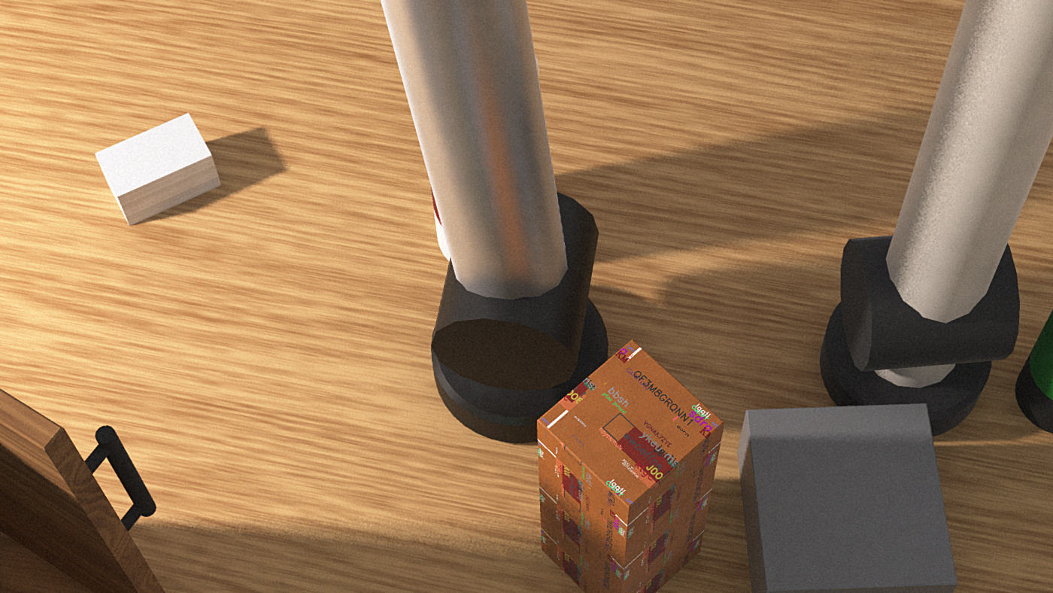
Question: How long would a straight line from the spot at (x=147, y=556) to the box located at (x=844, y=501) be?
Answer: around 44.6 cm

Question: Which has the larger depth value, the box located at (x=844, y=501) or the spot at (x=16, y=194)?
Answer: the spot at (x=16, y=194)

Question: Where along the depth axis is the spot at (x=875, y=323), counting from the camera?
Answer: around 99.0 cm

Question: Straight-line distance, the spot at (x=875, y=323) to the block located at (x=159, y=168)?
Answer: around 51.7 cm

